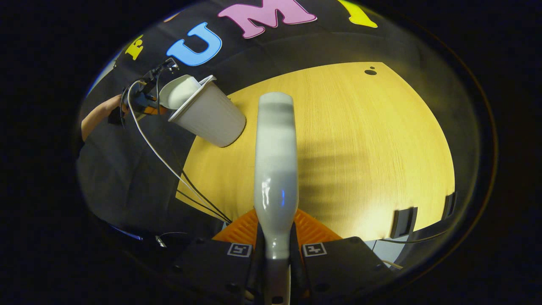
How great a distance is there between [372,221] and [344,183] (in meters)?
0.124

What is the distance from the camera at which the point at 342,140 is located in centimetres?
31.6

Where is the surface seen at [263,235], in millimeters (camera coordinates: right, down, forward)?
(-7, 68, 86)

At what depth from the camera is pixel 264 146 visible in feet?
0.343

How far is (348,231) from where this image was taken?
0.694 ft

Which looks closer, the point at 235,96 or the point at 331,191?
the point at 331,191

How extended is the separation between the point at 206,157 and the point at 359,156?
62.5cm

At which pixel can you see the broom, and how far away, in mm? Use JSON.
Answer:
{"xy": [275, 161], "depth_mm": 100}

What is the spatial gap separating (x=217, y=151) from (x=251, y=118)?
22.6cm

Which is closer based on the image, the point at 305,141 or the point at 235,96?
the point at 305,141

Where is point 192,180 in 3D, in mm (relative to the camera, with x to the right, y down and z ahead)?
(-409, 142, 594)

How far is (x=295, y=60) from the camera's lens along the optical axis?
52.3cm

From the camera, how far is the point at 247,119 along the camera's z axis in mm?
578

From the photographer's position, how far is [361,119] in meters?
0.309

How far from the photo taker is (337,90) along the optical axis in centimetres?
39.7

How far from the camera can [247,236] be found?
0.268ft

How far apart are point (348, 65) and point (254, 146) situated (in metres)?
0.637

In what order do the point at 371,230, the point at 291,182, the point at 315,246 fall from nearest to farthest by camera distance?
the point at 315,246
the point at 291,182
the point at 371,230
